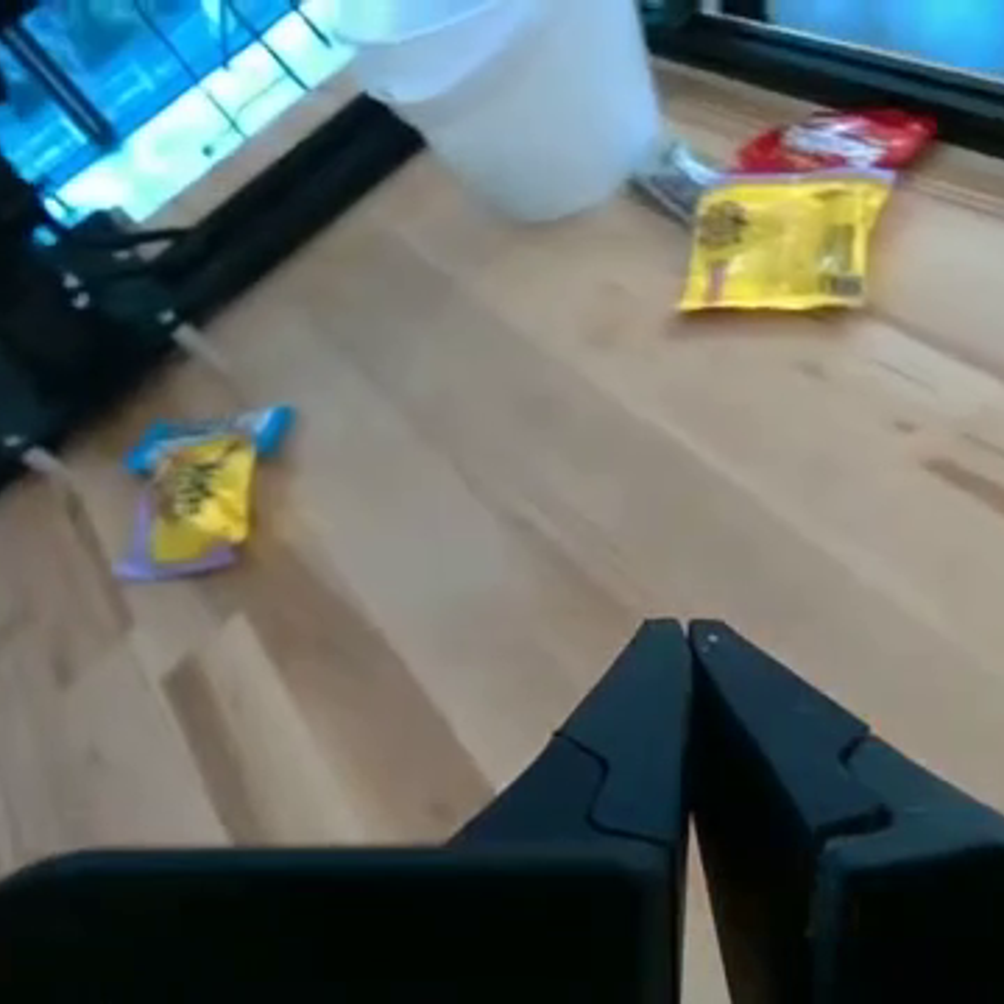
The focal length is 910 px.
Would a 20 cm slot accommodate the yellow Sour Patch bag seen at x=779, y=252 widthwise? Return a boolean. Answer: true
